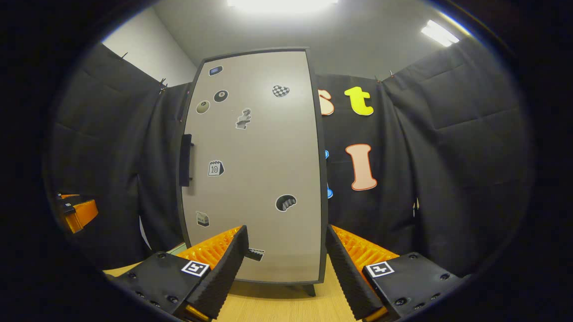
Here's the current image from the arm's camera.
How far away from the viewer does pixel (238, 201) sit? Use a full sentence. Seen from the camera, pixel (238, 201) lies at a depth of 33.1 cm.
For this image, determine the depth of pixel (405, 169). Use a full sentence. The estimated depth of pixel (405, 169) from the camera is 76.1 cm.
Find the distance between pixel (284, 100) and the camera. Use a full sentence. The estimated depth of pixel (284, 100) from the camera is 36.2 cm.
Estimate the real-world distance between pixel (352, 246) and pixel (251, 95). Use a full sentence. The actual distance between pixel (352, 246) and pixel (251, 95) is close to 40.4 cm.
